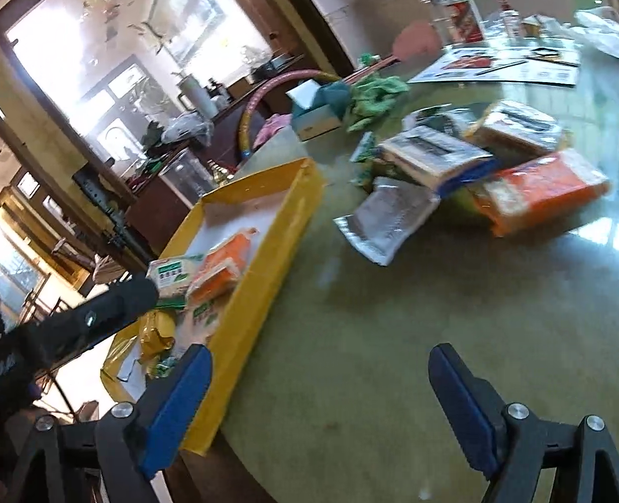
Which is farther from the spot the photo was taken from, the silver pouch @ column 387, row 222 or the green cloth @ column 377, row 93?
=> the green cloth
How much farther away does pixel column 97, row 153 sit than the orange pack @ column 546, row 187? Give it in cm. A rough figure will do.
=> 90 cm
From this vantage point, how far off is the printed sheet @ column 501, row 63? Give it in cm. A rough figure will do.
=> 38 cm
how far away is pixel column 220, row 103 from the camera in this shot
Give it in cm. A rough figure will do.
=> 134 cm
Is the separation between the tissue box @ column 317, row 110 and the camera under 100 cm?
=> yes
Distance from camera to pixel column 358, row 72 minus distance to pixel column 171, row 261: what is it? Give it in cm. A rough figure will do.
=> 35 cm
Out of pixel column 439, row 272 and pixel column 108, row 278, which is closer in?
=> pixel column 439, row 272
